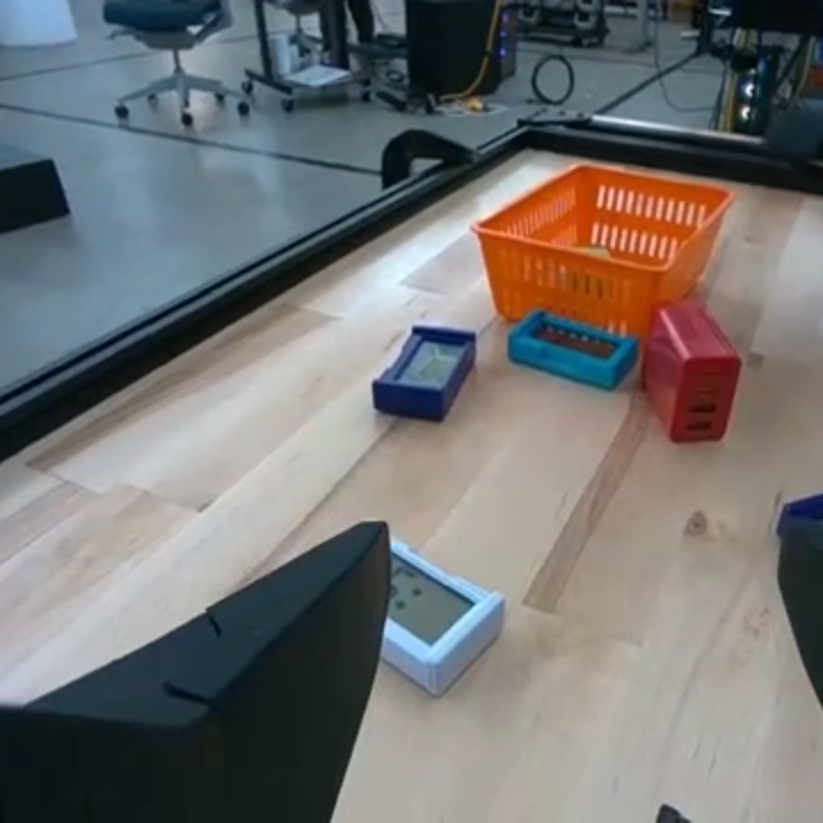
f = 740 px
Q1. how much left or right till im lined up with the red block @ 693,378
Use millimetres. Roughly is fine.
A1. 64 millimetres right

Q2. Along the tool's pointing axis, how far past the tip is the red block @ 693,378? Use millimetres. Roughly is fine.
A2. 215 millimetres

